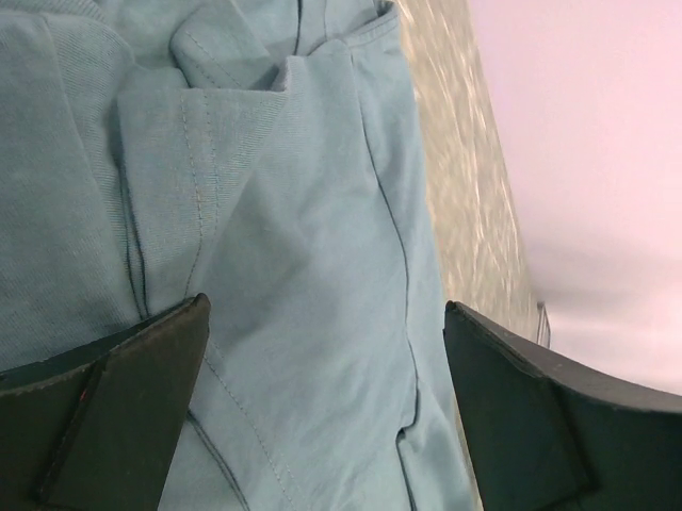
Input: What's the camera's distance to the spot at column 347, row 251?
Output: The depth is 0.229 metres.
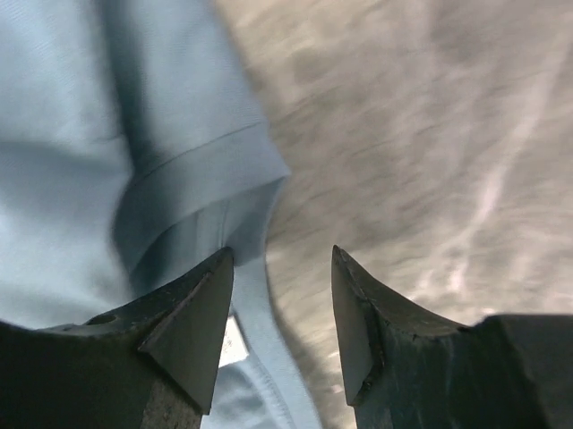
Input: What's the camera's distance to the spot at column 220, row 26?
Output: The depth is 0.113 metres.
